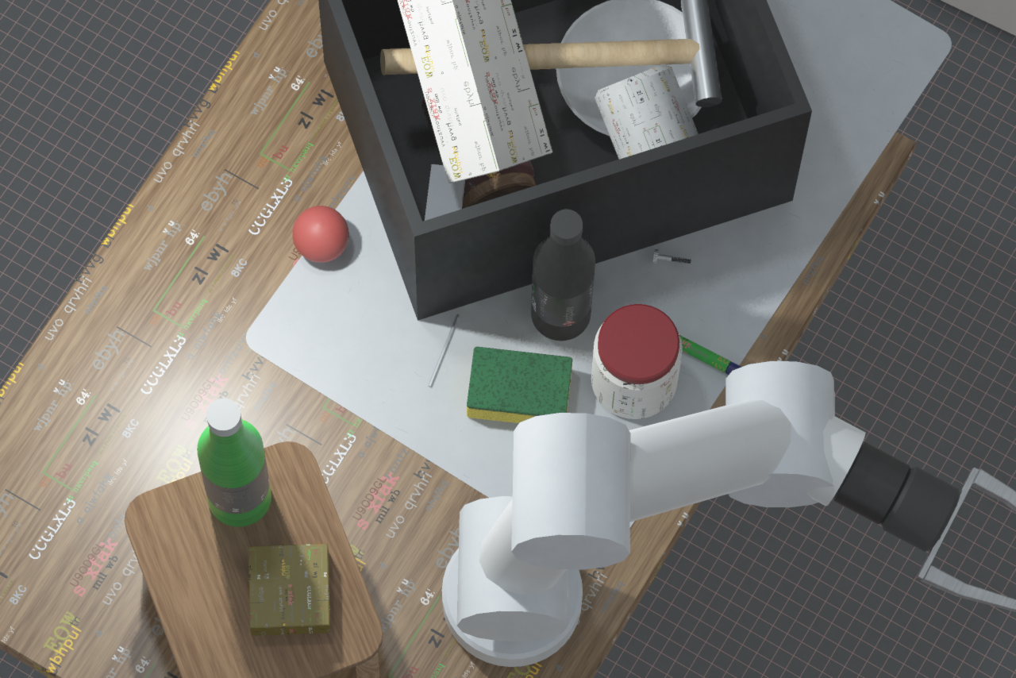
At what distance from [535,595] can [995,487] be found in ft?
1.481

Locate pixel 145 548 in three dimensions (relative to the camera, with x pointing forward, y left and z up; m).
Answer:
(3.339, 0.338, -0.195)

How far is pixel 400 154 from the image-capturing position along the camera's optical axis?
3.625 m

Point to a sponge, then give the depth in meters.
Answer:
[517, 385], 3.504 meters

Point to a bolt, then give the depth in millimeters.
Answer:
[668,258], 3580 millimeters

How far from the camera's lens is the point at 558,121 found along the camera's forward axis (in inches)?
143.30

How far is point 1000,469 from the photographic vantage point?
4.318 meters

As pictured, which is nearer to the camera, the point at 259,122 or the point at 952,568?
the point at 259,122

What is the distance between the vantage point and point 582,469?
10.177ft

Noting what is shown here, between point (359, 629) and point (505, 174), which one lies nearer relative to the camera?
point (359, 629)

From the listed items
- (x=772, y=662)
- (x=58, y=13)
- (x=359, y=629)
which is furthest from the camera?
(x=58, y=13)

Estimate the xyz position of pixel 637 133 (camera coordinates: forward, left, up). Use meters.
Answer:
(3.508, -0.127, 0.201)

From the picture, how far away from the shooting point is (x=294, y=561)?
330.7 cm

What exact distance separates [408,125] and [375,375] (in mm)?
270

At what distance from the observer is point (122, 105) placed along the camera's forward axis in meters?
4.477

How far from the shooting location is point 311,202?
3.610 metres

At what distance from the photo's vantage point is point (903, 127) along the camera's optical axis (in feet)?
14.687

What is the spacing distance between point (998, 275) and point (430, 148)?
104.2 cm

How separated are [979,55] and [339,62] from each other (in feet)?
4.108
